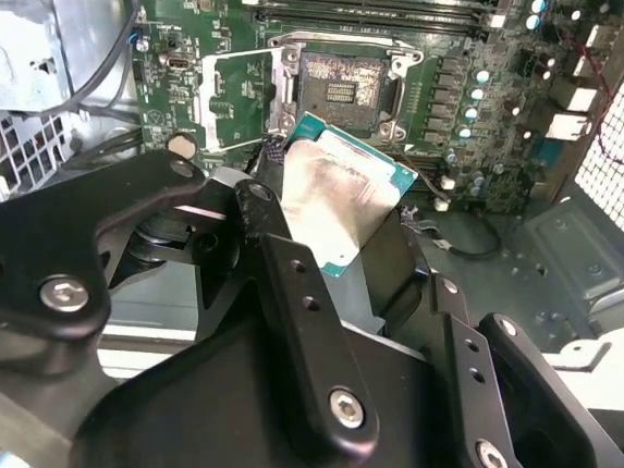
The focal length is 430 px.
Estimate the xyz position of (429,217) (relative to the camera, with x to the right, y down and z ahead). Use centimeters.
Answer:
(9.5, -1.4, 35.0)

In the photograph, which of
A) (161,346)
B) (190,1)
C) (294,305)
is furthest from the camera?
(190,1)

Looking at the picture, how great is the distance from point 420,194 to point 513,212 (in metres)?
0.081

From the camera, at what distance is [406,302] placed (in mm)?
121

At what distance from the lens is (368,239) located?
15.6cm

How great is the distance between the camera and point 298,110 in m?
0.301

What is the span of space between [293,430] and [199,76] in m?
0.276

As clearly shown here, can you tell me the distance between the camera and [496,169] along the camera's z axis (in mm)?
332

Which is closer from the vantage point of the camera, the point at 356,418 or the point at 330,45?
the point at 356,418

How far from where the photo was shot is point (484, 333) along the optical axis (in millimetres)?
111

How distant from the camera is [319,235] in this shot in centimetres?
15.4

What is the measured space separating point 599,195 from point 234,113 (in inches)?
9.73

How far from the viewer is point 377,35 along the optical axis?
0.899ft

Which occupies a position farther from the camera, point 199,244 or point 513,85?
point 513,85

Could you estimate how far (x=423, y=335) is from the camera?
10.3 cm

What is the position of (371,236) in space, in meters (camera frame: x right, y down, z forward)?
(0.021, 0.001, 0.155)

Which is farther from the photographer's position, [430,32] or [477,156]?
[477,156]

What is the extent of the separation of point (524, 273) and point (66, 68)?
1.150 feet

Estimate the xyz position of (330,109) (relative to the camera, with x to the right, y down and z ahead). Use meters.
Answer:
(0.013, -0.088, 0.301)

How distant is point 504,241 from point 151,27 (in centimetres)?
29.0

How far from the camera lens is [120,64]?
0.299 meters

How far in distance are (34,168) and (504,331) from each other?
30.6cm

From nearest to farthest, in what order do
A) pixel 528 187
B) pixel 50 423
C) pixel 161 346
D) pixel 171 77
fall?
pixel 50 423, pixel 161 346, pixel 171 77, pixel 528 187
